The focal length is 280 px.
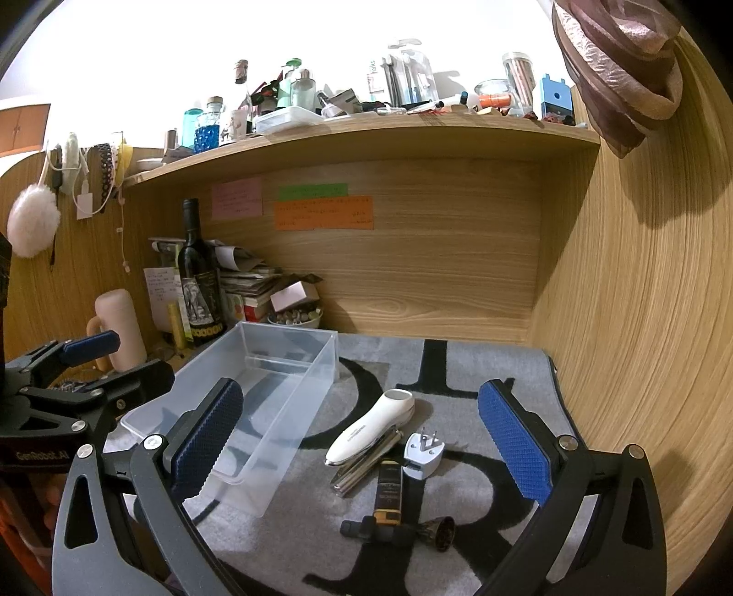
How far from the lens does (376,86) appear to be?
0.387m

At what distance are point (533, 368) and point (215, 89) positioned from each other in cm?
90.4

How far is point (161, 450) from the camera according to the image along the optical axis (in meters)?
0.060

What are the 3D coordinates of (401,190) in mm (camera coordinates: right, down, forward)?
(76, -207, 480)

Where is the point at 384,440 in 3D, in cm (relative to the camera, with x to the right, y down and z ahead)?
(2.7, 14.3, 27.4)

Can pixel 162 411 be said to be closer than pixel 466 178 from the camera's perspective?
Yes

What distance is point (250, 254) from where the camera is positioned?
0.592 m

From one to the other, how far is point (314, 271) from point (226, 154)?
309mm

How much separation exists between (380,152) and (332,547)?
0.494 meters

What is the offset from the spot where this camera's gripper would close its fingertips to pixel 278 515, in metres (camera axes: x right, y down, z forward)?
(-0.074, 0.155, 0.067)

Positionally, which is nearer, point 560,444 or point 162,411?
point 560,444

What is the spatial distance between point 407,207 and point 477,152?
167 mm

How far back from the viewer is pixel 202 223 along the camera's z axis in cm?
60.5

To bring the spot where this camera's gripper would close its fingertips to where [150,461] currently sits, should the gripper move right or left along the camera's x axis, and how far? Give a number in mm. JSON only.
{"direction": "left", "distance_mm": 58}

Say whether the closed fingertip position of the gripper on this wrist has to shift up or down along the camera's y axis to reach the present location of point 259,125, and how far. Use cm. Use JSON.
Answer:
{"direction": "up", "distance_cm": 24.8}

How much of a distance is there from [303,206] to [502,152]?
0.383m

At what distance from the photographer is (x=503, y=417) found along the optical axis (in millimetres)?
85

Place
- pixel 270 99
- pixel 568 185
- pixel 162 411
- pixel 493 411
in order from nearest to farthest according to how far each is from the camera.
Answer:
pixel 493 411 < pixel 162 411 < pixel 568 185 < pixel 270 99

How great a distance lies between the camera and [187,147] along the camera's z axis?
1.178 ft

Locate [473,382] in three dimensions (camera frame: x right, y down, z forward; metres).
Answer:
(0.169, 0.115, 0.384)

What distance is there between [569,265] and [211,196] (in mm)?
730

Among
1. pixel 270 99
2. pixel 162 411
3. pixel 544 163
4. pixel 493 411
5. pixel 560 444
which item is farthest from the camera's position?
pixel 270 99

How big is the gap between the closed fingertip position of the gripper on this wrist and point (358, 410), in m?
0.237

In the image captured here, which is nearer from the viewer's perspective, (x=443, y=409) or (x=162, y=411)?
(x=162, y=411)

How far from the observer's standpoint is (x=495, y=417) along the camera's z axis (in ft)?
0.300

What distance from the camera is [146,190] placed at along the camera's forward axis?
44.5cm

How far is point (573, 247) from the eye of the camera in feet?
0.999
